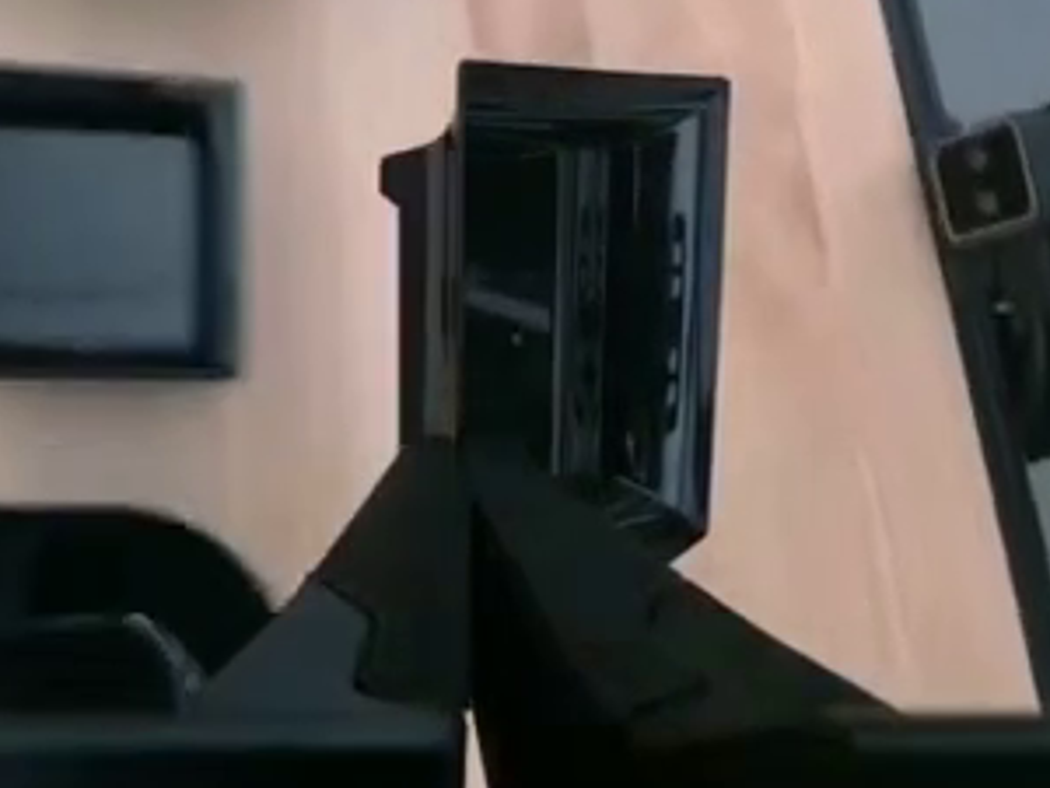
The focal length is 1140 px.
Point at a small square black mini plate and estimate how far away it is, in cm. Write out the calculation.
Location: (85, 162)
Opposite edges: (77, 377), (87, 76)
Size in the image = sqrt((87 - 77)^2 + (377 - 76)^2) = 301 px
Physical size: about 6.2 cm
Depth = focal length * physical size / size in the image = 1140 * 6.2 / 301 = 23.5 cm
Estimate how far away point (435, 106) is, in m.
0.272
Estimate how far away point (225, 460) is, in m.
0.237
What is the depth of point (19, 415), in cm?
22.8
